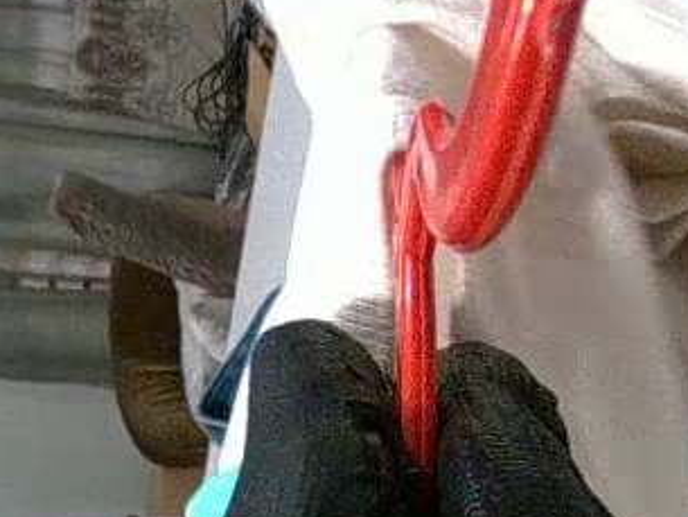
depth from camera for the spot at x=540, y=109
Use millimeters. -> Looks like 59 mm.
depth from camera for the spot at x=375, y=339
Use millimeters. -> Looks like 97 mm.
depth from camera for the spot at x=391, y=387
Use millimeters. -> Looks like 83 mm.
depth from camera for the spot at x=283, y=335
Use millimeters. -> Looks like 92 mm.
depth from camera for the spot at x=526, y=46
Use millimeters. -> Looks like 57 mm.
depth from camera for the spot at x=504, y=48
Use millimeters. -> Looks like 58 mm.
